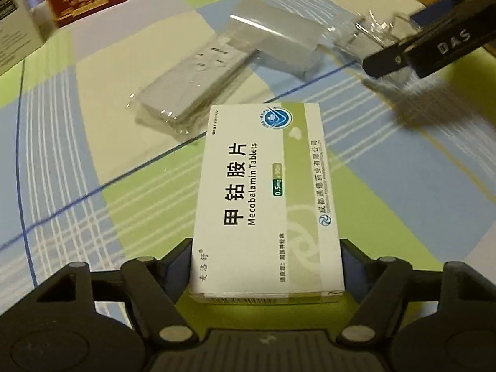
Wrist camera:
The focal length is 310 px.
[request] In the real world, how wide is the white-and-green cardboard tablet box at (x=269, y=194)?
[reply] 66 mm
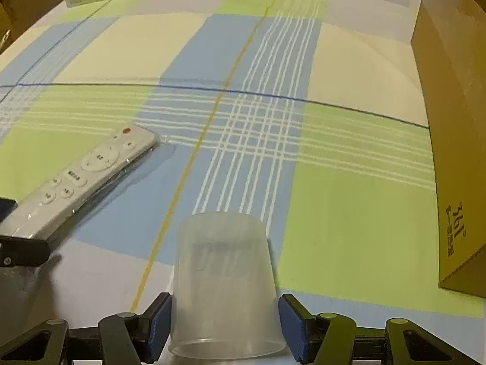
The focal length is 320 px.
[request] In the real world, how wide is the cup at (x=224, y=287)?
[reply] 46 mm
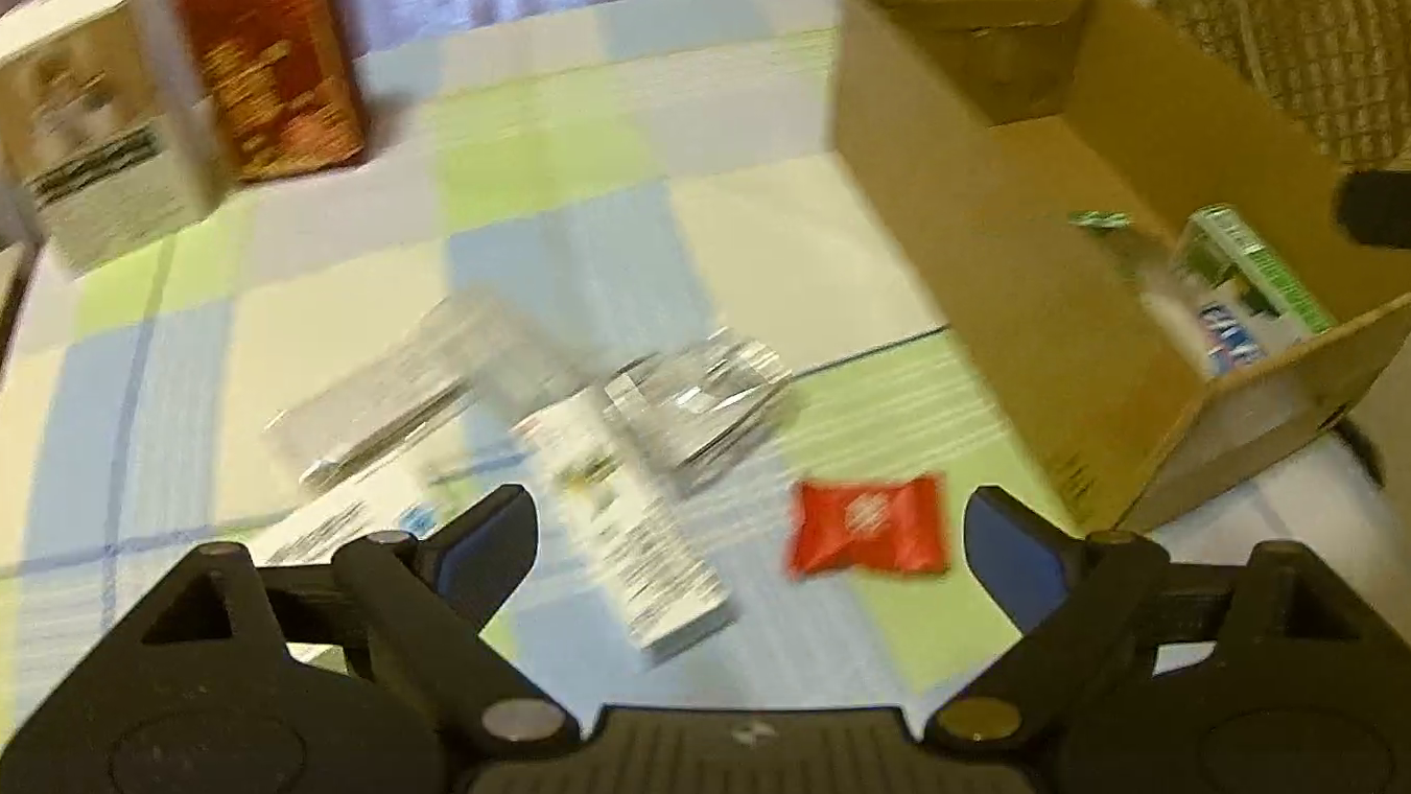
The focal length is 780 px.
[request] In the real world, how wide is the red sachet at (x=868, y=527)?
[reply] 39 mm
